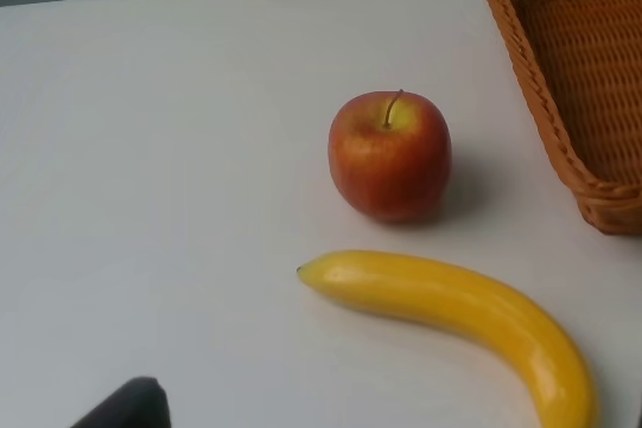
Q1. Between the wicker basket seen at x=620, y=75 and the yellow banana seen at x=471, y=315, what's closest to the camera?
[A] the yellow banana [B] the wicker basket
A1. [A]

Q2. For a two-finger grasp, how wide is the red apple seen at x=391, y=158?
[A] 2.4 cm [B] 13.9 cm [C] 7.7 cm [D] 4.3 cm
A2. [C]

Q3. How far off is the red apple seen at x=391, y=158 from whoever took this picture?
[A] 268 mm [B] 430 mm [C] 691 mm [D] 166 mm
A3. [B]

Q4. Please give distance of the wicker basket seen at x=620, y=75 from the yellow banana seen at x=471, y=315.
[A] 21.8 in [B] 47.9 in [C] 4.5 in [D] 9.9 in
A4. [D]

